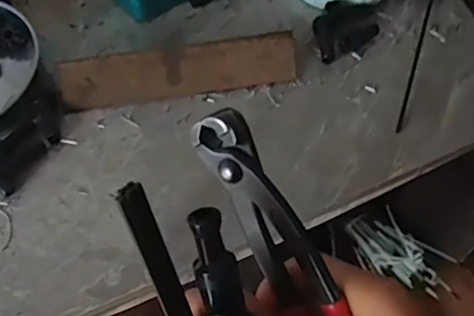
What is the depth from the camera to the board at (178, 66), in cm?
42.1
